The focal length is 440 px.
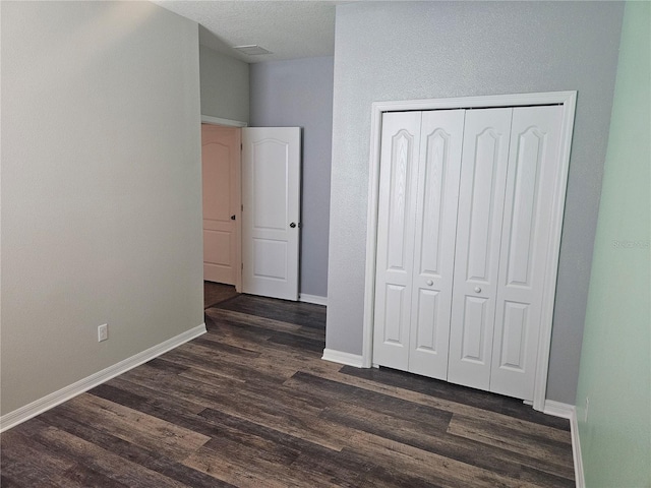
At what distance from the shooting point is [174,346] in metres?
3.83

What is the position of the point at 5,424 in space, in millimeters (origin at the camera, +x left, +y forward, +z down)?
(1874, 2584, 1058)

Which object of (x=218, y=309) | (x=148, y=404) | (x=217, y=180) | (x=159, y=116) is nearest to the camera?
(x=148, y=404)

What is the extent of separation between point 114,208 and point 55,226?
18.1 inches

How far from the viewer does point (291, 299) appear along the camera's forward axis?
5324 mm

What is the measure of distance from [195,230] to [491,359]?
2.66 metres

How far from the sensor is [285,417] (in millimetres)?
2803

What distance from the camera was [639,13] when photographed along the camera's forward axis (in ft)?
6.61

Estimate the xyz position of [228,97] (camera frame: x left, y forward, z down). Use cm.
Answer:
(109, 493, -164)

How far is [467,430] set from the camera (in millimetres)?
2713

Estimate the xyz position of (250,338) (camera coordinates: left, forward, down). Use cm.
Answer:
(69, 409, 87)

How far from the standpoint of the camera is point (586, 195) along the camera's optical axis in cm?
272

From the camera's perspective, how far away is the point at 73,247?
9.48 feet

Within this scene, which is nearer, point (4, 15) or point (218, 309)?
point (4, 15)

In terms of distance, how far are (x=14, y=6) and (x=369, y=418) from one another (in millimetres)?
3172

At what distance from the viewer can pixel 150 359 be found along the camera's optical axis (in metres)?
3.57

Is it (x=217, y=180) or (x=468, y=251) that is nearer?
(x=468, y=251)

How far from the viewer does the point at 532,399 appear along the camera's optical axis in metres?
3.03

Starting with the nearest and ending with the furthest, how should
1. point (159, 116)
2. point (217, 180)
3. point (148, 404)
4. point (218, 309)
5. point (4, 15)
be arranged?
point (4, 15)
point (148, 404)
point (159, 116)
point (218, 309)
point (217, 180)

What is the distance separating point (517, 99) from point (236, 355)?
2.85 meters

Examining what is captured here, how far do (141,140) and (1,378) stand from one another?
5.95ft

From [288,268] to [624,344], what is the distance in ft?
13.0
